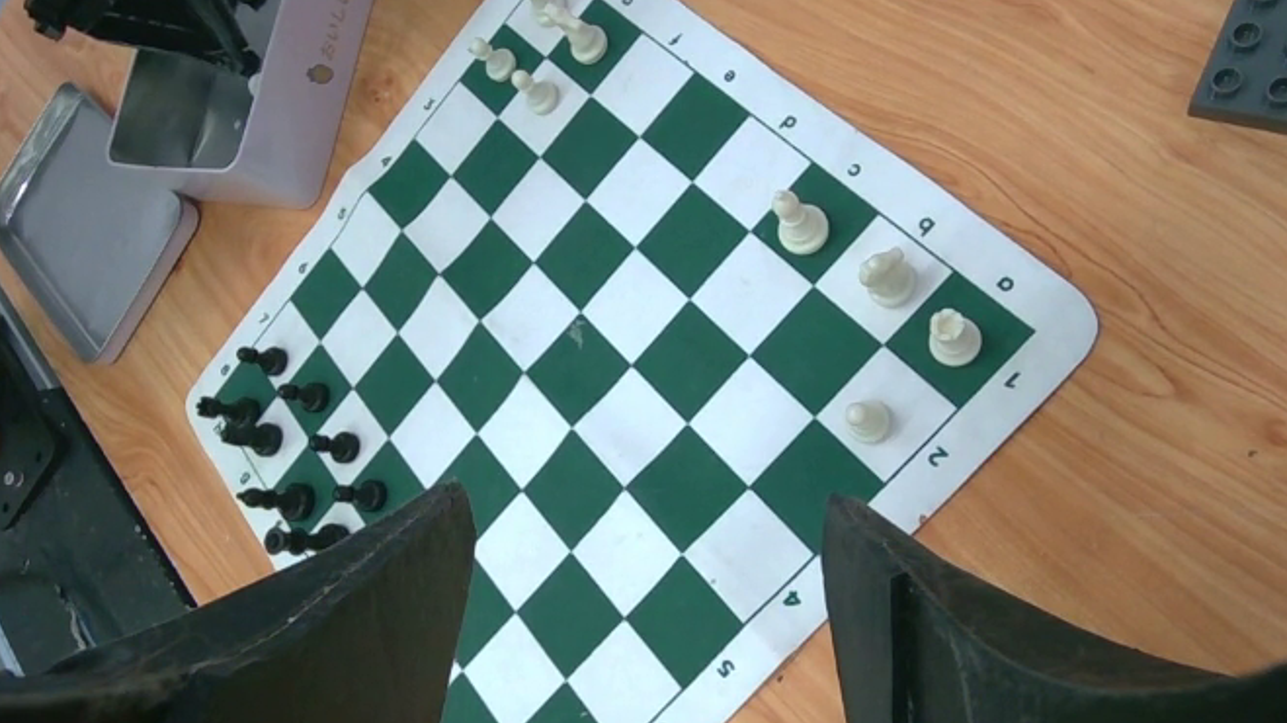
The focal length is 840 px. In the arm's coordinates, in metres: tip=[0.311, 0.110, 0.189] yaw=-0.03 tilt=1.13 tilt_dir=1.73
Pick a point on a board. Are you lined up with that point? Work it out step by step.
Board: pixel (639, 354)
Spot straight below the gripper: (843, 551)
Error right in the picture ≈ -0.083 m
Error up in the picture ≈ 0.084 m
Picture right, in the arm's axes = (cos(yaw), sin(yaw)) = (cos(-0.03), sin(-0.03)) = (1.000, -0.030)
Picture up, in the arm's axes = (-sin(yaw), cos(yaw)) = (0.030, 1.000)
Move = error right × picture right + error up × picture up = -0.083 × (1.000, -0.030) + 0.084 × (0.030, 1.000) = (-0.080, 0.086) m
Target = tip + move = (0.311, 0.110) + (-0.080, 0.086) = (0.231, 0.196) m
Length of the move = √((-0.080)² + 0.086²) = 0.117 m
Lined up (within 0.02 m)? 0.117 ≥ 0.02, so no
